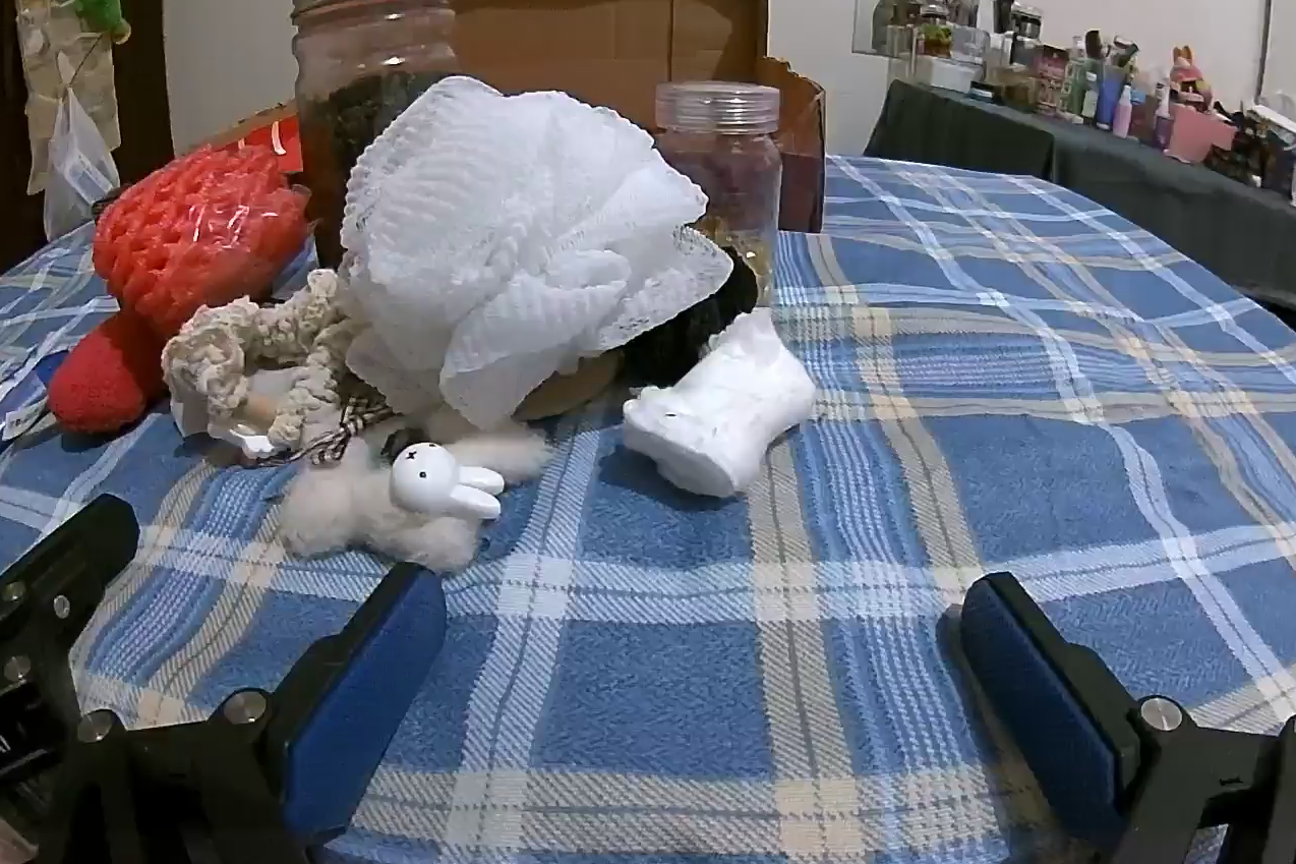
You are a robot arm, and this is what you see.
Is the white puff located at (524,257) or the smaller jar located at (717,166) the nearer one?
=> white puff
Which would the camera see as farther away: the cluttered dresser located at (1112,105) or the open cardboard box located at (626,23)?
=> cluttered dresser
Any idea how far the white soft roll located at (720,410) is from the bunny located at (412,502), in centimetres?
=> 6.6
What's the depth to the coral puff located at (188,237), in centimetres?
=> 13.1
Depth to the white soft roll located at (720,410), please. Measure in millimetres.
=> 135
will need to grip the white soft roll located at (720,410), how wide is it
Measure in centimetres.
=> 2.7
